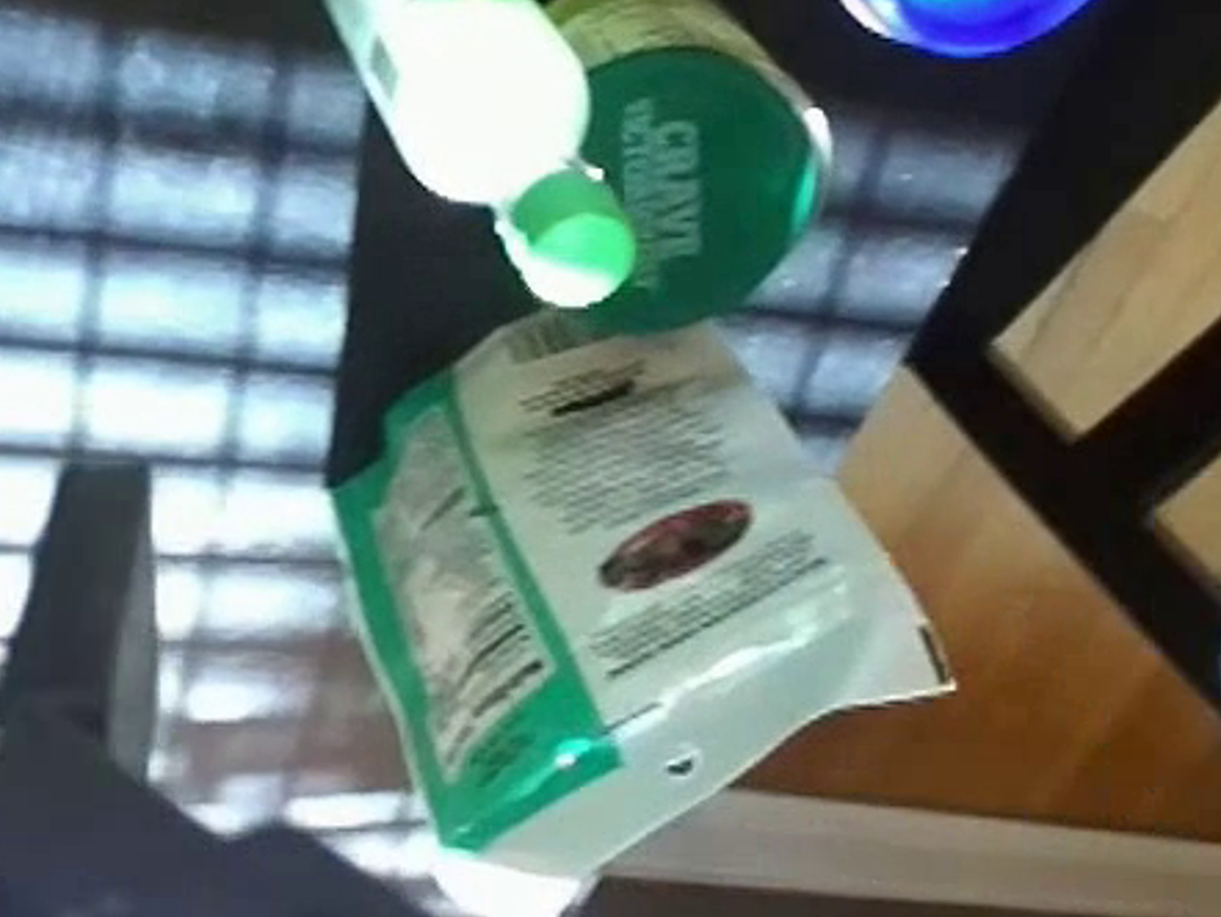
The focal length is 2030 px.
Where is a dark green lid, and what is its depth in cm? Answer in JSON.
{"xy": [716, 167], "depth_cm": 55.6}
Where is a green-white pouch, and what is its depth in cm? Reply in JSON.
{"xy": [622, 584], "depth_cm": 53.4}
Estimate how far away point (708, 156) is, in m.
0.55
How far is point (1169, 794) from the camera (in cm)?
212.3
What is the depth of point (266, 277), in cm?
62.6
